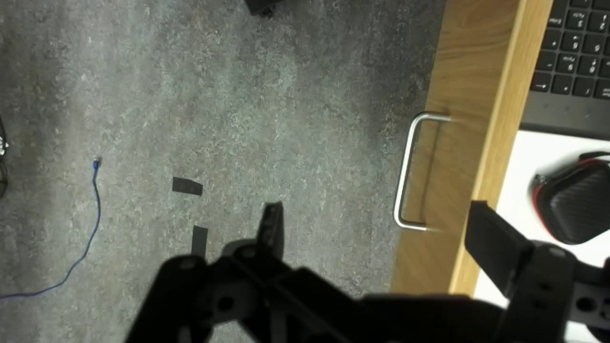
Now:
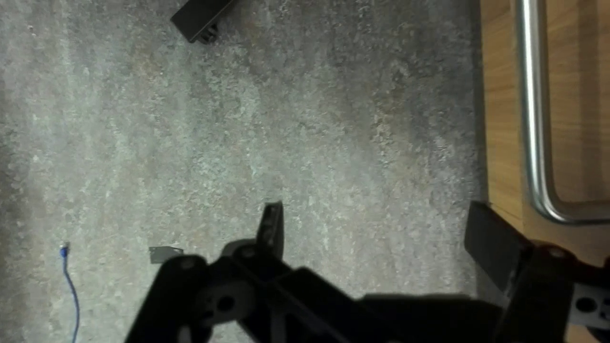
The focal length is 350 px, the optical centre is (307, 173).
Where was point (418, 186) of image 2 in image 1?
hidden
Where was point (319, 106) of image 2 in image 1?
[344, 95]
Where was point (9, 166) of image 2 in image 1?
[57, 77]
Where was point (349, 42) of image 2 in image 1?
[382, 49]
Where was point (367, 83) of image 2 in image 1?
[388, 86]
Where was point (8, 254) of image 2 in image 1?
[41, 155]
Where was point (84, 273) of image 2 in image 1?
[110, 186]
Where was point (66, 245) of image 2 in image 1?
[99, 159]
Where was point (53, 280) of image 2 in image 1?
[80, 187]
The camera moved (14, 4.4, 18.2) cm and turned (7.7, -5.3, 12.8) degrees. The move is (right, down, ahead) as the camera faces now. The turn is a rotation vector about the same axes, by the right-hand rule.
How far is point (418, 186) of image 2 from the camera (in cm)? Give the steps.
Match in image 1: hidden, so can't triangulate
Estimated depth: about 88.1 cm
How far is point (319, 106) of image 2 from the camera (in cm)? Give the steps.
Match in image 1: (344, 95)
Lens distortion: small
Corrected for the turn = (344, 95) rotated by (-7.7, 5.3, -12.8) degrees = (363, 133)
Disparity in x = 363 - 319 = 44 px
Pixels from centre = 363 - 307 = 56 px
Depth = (focal length * move right - pixels from centre * move ahead) / disparity = (350 * 14 - 56 * 18.2) / 44 = (4900 - 1019.2) / 44 = 3880.8 / 44 = 88.2 cm
